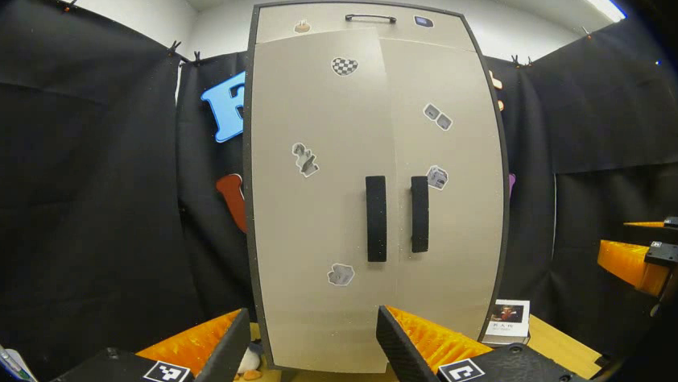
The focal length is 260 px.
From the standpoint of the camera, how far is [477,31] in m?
1.143

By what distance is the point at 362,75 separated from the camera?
1.274 ft

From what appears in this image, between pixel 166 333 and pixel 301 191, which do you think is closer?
pixel 301 191

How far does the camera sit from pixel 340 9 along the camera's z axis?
0.429 metres

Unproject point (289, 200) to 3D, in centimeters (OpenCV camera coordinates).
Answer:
(-7.8, 1.7, 40.3)

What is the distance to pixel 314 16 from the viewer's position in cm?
42.9

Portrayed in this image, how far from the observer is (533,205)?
2.938ft

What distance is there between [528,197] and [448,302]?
809 millimetres

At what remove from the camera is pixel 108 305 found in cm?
48.1

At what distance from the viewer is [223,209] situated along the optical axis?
3.215 feet

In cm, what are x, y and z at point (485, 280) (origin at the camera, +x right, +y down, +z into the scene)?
(29.6, 19.6, 42.1)

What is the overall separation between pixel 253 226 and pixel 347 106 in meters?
0.273

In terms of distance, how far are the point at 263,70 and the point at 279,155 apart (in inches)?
7.37

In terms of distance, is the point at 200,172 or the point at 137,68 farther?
the point at 200,172

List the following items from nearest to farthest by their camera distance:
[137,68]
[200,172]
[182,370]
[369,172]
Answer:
[182,370], [369,172], [137,68], [200,172]

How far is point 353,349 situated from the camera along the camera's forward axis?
39.4 centimetres

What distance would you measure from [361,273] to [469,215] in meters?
0.224

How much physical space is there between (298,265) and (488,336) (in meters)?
0.615

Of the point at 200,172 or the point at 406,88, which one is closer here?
the point at 406,88

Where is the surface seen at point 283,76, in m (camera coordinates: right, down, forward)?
(-0.091, -0.227, 0.402)

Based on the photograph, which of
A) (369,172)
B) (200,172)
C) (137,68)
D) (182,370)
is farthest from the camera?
(200,172)

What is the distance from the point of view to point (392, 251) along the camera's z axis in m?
0.385

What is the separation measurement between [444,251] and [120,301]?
94.0cm
